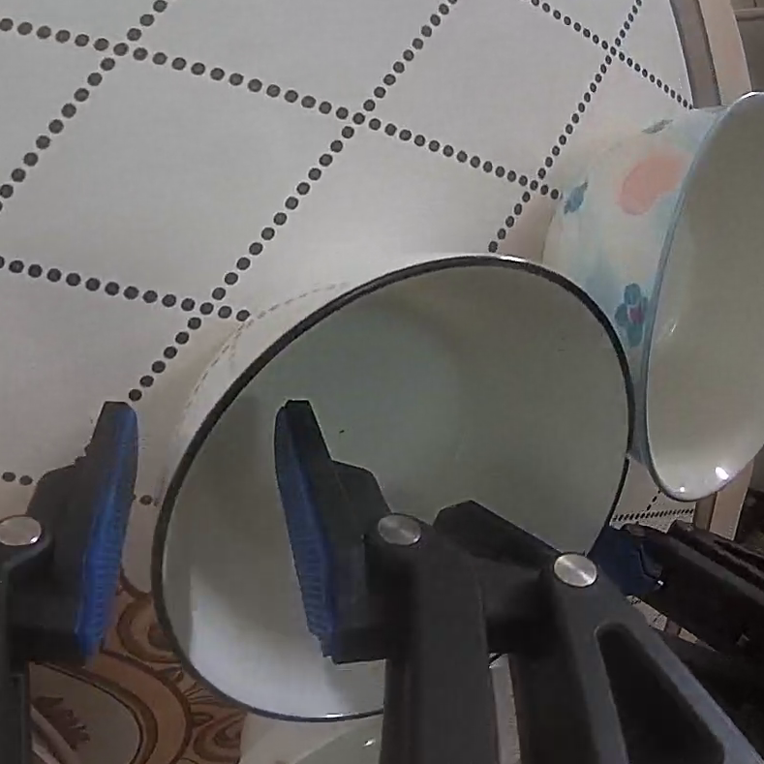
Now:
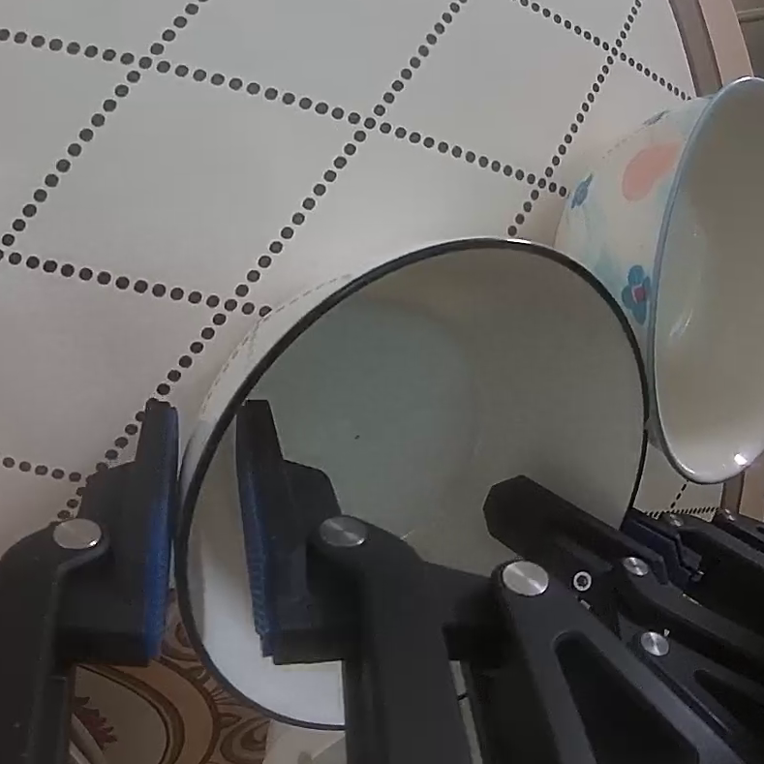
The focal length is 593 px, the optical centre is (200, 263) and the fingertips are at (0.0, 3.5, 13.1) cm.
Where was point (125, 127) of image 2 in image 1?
[98, 118]
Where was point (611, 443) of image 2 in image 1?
[597, 464]
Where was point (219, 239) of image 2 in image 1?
[195, 240]
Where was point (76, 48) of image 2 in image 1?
[46, 33]
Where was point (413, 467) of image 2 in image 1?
[393, 477]
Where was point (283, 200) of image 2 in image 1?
[264, 199]
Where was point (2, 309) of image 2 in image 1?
out of view
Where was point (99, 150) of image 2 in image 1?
[69, 143]
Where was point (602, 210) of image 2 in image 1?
[597, 219]
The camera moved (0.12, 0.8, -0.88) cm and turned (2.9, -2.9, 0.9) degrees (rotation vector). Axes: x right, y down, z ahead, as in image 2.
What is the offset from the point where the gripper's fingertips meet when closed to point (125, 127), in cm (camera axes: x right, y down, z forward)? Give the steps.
In image 1: (98, 118)
Lens distortion: small
Corrected for the turn = (98, 118) rotated by (-2.9, 2.9, -0.9) degrees = (128, 152)
Parallax in y = 152 − 127 = 25 px
Pixels from centre = 152 − 263 = -111 px
Depth = (focal length × move down − pixels from centre × move ahead) ÷ parallax = (593 × 0.8 − (-111) × (-0.88)) ÷ 25 = (474.4 − 97.68) ÷ 25 = 376.72 ÷ 25 = 15.1 cm
Right of the camera = (x − centre x) × depth ÷ focal length = (125 − 200) × 15.1 ÷ 593 = -1.9 cm
Down from the camera = (y − centre y) × depth ÷ focal length = (127 − 263) × 15.1 ÷ 593 = -3.5 cm
From the fingertips = (right, down, depth) − fingertips = (-1.9, -3.5, 15.1) − (0.0, 3.5, 13.1) = (-1.9, -7.0, 2.0) cm
Would the fingertips close on that exact spot? no
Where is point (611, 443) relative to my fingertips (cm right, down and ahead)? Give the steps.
In image 1: (597, 464)
Lens distortion: too large to triangulate
Estimated depth ≈ 11.6 cm
Right of the camera ≈ 10.1 cm
Down from the camera ≈ 4.4 cm
From the fingertips = (right, down, depth) − fingertips = (10.1, 4.4, 11.6) − (0.0, 3.5, 13.1) = (10.1, 0.9, -1.5) cm
Would the fingertips close on that exact spot? no
